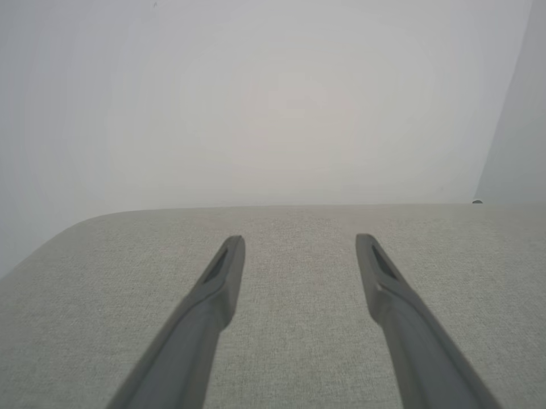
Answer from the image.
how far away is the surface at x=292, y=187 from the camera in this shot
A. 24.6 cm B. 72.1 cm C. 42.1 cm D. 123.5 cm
B.

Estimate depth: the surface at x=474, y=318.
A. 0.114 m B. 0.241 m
B.

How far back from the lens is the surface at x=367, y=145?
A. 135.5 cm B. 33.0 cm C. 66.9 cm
C.

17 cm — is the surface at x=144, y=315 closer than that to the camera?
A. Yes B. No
B.

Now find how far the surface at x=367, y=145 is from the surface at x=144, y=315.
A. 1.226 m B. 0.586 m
B.

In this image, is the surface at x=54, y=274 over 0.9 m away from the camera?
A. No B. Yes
A.

